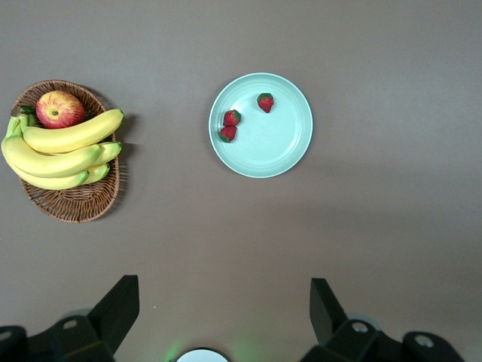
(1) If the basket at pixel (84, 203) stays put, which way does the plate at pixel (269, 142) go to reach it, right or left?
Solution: Left
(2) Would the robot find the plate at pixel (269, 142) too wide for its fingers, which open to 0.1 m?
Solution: Yes
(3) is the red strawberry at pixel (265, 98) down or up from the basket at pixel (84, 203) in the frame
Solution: Up
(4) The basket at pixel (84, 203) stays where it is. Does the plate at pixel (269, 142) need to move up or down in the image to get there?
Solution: Down
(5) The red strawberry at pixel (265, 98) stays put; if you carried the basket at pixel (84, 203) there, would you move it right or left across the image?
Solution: Right
